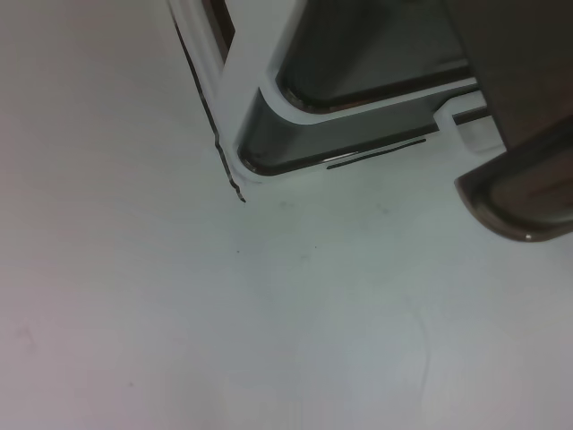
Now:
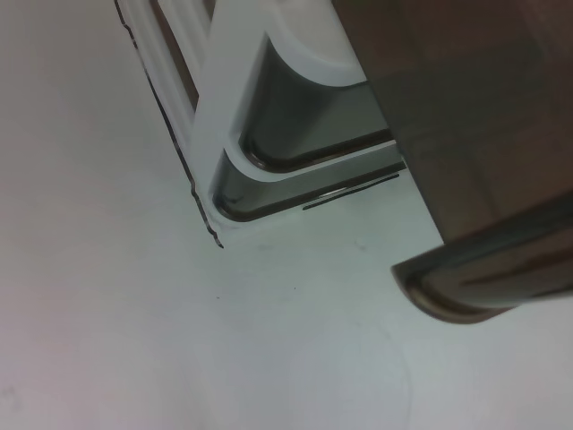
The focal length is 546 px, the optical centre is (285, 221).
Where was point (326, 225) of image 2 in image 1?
[350, 186]
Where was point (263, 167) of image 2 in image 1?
[301, 106]
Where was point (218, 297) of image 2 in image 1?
[237, 252]
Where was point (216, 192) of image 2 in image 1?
[242, 142]
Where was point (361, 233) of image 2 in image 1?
[385, 196]
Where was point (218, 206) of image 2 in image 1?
[242, 158]
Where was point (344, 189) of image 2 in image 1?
[370, 149]
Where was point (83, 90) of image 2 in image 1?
[110, 33]
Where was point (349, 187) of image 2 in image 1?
[376, 148]
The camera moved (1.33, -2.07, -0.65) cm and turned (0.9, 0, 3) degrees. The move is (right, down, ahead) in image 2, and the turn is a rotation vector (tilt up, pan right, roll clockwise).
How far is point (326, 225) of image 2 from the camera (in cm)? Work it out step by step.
Match in image 1: (350, 186)
Lens distortion: small
Without the rotation = (350, 186) rotated by (-0.9, 0, -3) degrees = (348, 191)
Parallax in y = 191 - 225 = -34 px
Pixels from centre = 191 - 221 = -30 px
Depth = (focal length × move down - pixels from centre × move ahead) / parallax = (546 × (-2.07) - (-30) × (-0.65)) / (-34) = (-1130.22 - 19.5) / (-34) = -1149.72 / (-34) = 33.8 cm
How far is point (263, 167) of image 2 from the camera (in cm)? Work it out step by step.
Match in image 1: (301, 106)
Lens distortion: small
Without the rotation = (301, 106) rotated by (-0.9, 0, -3) degrees = (295, 114)
Parallax in y = 114 - 167 = -53 px
Pixels from centre = 114 - 221 = -107 px
Depth = (focal length × move down - pixels from centre × move ahead) / parallax = (546 × (-2.07) - (-107) × (-0.65)) / (-53) = (-1130.22 - 69.55) / (-53) = -1199.77 / (-53) = 22.6 cm
